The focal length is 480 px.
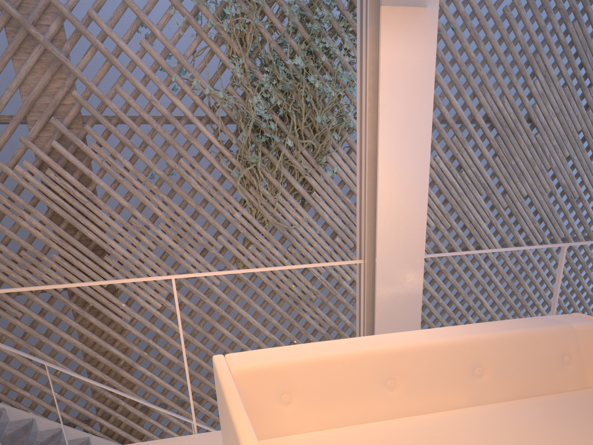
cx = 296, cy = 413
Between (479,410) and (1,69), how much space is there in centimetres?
256

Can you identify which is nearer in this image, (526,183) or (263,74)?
(263,74)

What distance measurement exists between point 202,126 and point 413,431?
222cm

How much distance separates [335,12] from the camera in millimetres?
3613

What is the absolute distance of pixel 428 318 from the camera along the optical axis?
3359mm

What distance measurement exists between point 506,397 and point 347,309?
215cm

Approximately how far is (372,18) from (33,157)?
326 centimetres

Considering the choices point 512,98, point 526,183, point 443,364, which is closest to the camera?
point 443,364

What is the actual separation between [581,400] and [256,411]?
0.74 metres

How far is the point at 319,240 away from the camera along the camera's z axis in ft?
9.42

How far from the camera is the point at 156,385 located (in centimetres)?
290

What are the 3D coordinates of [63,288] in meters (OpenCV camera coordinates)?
(-1.24, -0.67, 2.54)

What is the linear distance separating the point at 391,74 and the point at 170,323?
6.10 ft

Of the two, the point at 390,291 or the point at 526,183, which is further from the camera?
the point at 526,183

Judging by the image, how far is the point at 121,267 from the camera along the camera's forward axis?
255 cm

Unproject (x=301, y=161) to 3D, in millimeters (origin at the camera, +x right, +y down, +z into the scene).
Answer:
(26, -1351, 2547)

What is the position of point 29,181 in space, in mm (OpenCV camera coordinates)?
(-1276, -1113, 2275)

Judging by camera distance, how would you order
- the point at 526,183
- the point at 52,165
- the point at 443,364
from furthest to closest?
the point at 526,183 → the point at 52,165 → the point at 443,364

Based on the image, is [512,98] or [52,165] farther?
[512,98]

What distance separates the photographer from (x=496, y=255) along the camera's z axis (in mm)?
4713

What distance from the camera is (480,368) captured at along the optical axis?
1111 millimetres

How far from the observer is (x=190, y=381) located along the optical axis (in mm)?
2972

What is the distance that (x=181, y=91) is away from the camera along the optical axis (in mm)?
2407
